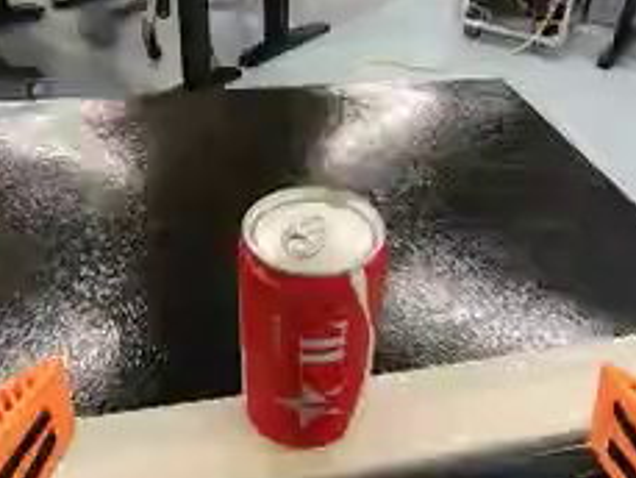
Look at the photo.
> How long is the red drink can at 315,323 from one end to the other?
11 cm
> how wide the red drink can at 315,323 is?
5 cm
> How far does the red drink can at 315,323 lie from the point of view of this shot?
25 cm
